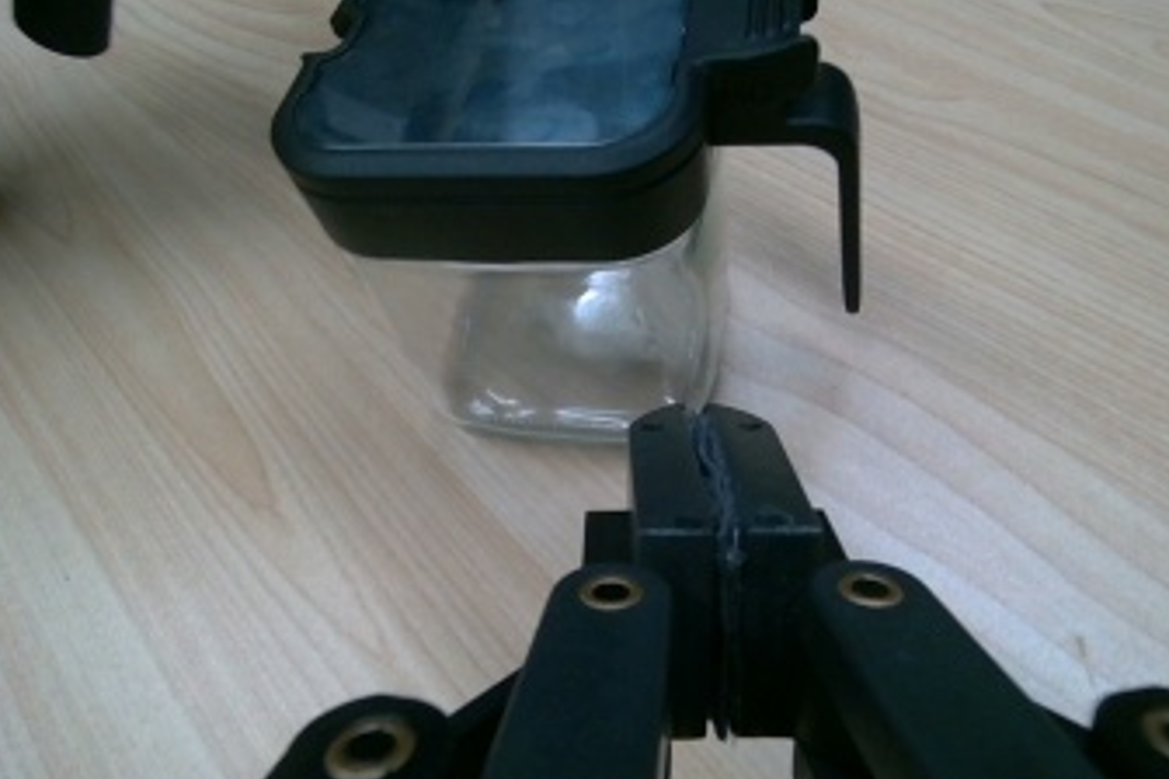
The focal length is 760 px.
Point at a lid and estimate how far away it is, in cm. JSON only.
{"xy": [502, 126], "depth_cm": 11.8}
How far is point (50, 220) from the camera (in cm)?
26.0
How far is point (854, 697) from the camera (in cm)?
5.9
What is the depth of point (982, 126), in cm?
23.5
